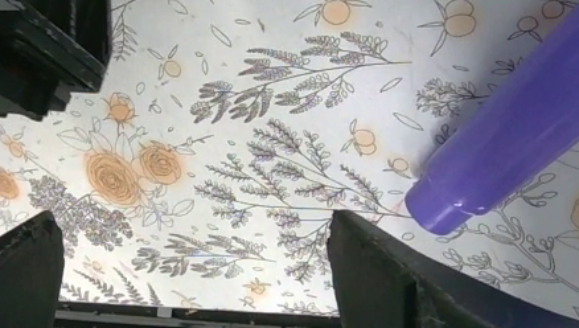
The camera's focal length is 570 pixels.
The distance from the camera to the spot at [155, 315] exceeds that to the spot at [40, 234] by 29 centimetres.
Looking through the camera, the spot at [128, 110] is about 31 centimetres away.
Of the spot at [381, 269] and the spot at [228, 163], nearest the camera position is the spot at [381, 269].
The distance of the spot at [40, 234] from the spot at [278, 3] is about 16 centimetres.
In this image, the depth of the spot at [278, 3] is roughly 25 centimetres.
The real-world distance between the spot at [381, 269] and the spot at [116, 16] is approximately 21 centimetres.
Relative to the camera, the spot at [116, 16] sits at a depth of 27 centimetres.
